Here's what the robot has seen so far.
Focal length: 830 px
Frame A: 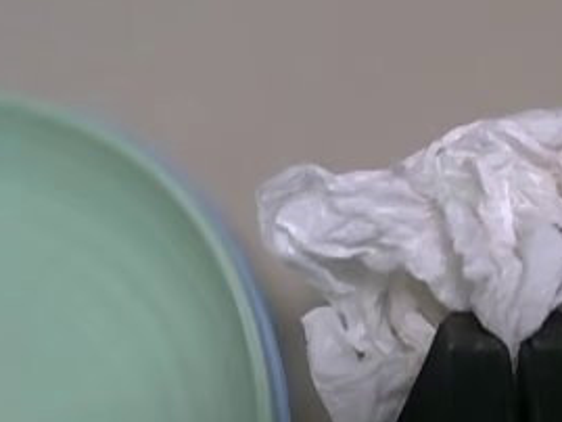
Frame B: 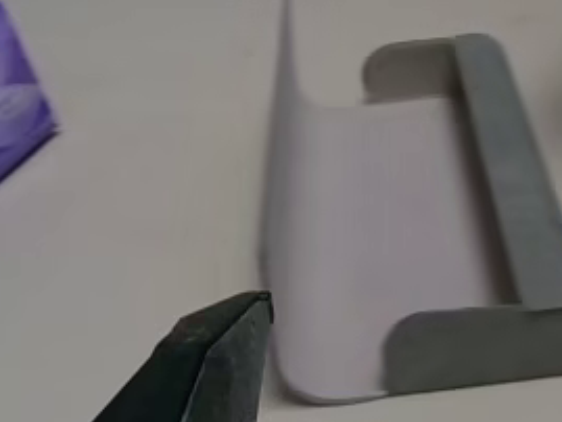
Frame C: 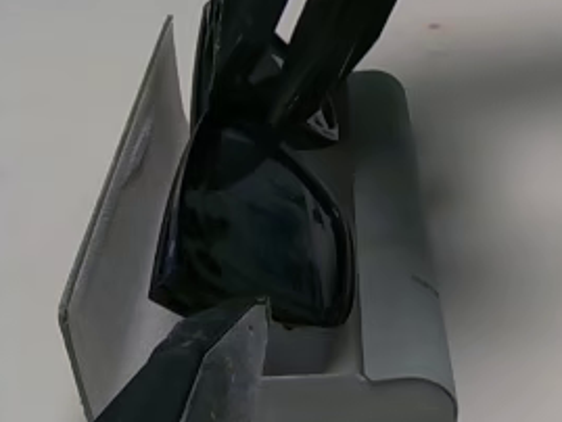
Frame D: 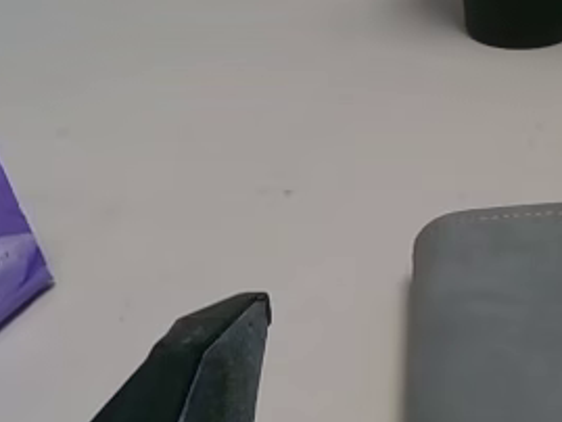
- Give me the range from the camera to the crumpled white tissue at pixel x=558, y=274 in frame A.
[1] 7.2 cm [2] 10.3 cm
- 2
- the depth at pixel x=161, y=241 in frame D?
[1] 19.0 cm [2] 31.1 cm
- 2
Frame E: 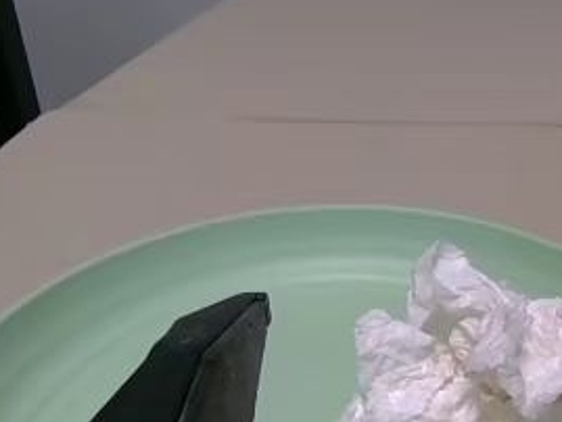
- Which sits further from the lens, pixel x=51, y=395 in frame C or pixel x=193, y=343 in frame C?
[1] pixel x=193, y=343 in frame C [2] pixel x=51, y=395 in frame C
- 2
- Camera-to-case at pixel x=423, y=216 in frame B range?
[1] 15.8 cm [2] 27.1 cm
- 2
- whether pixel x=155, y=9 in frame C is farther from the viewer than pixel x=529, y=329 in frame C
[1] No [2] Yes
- 2
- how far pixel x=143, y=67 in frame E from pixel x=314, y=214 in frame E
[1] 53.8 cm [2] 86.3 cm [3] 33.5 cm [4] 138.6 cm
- 3
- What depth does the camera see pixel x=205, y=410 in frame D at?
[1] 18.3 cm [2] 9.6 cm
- 2
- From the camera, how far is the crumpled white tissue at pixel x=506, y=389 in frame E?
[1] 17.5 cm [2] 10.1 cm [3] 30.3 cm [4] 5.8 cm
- 1
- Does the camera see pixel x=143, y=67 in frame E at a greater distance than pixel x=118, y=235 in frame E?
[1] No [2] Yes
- 2
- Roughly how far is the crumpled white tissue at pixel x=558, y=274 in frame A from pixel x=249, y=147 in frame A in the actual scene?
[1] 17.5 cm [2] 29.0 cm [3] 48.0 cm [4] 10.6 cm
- 4
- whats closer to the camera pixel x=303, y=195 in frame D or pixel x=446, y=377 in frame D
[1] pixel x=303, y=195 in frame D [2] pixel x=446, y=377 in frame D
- 2
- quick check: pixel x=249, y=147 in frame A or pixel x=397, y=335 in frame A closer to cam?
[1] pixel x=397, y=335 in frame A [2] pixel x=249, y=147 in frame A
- 1
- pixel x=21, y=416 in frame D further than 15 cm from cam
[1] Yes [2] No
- 1
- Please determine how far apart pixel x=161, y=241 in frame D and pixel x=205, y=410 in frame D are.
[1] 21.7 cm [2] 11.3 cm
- 1
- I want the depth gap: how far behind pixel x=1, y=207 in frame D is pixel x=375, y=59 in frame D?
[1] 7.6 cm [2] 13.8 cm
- 2
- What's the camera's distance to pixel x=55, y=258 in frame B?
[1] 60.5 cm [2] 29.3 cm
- 2
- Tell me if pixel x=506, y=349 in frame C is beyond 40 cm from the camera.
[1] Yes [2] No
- 2
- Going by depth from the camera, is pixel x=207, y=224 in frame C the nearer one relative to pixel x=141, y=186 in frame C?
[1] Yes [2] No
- 1
